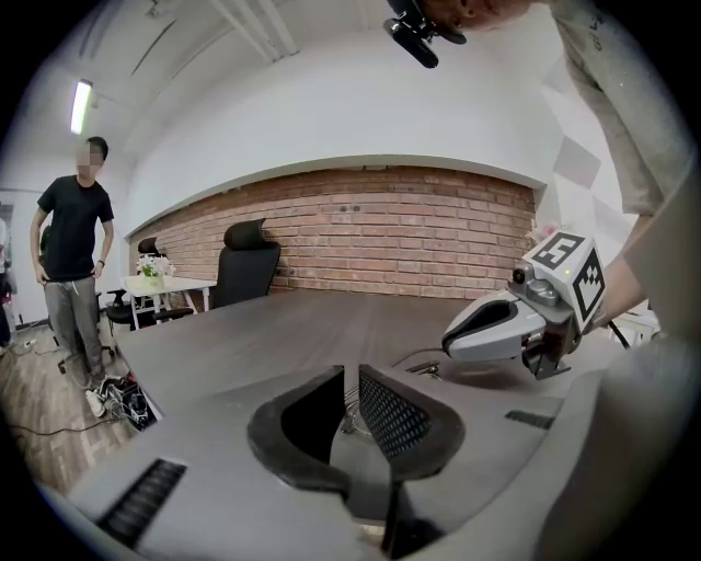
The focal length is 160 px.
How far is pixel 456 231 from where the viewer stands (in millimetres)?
759

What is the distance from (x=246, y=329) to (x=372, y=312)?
13.84 inches

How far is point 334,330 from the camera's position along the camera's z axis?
36.5 centimetres

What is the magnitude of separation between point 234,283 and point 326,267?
0.547 metres

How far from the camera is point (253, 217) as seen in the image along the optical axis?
965 millimetres

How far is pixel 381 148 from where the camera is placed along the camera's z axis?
2.171ft

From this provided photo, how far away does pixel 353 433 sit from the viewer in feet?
0.411

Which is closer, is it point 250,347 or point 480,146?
point 250,347

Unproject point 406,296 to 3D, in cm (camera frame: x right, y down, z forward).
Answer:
(27.5, 8.2, 81.5)

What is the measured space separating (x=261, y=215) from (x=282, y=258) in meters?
0.333

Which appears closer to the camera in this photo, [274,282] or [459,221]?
[459,221]

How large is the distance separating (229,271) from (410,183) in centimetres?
114.8

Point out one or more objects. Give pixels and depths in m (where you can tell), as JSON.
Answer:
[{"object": "black office chair", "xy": [243, 263], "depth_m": 0.849}, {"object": "small white table", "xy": [169, 288]}, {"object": "person", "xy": [71, 253]}]

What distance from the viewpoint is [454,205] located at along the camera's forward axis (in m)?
0.748

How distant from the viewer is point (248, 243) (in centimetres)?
84.7

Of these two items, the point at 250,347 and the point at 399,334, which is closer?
the point at 250,347

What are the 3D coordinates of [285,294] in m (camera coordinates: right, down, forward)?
(-0.314, 0.066, 0.741)

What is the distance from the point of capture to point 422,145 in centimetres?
62.6
